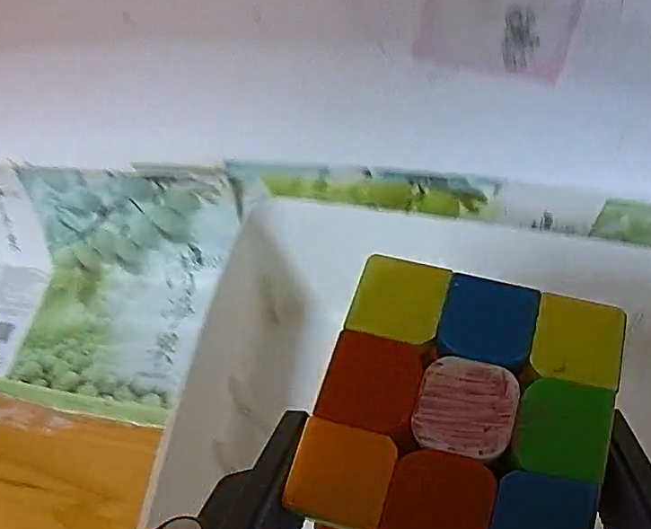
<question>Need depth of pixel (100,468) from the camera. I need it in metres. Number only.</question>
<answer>0.282</answer>
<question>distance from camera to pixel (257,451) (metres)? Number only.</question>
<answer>0.290</answer>
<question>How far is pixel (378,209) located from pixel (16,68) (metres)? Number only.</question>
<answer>0.232</answer>
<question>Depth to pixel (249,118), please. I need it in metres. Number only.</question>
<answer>0.282</answer>
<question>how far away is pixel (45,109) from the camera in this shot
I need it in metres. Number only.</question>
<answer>0.289</answer>
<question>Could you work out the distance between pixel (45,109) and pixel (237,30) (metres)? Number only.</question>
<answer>0.131</answer>
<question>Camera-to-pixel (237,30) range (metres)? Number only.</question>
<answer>0.249</answer>
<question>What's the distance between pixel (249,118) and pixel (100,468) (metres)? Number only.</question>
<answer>0.208</answer>
